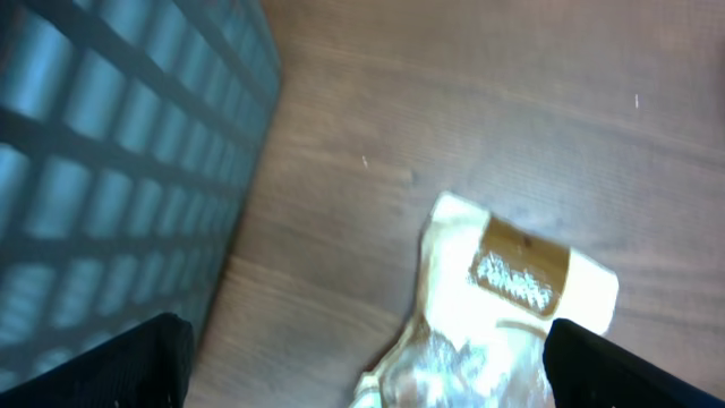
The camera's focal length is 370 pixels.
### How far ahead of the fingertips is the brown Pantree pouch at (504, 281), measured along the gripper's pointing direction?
15.6 centimetres.

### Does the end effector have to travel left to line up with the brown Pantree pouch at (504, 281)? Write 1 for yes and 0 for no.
0

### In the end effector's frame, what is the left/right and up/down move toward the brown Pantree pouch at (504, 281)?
10.9 centimetres right / 10.4 centimetres down.

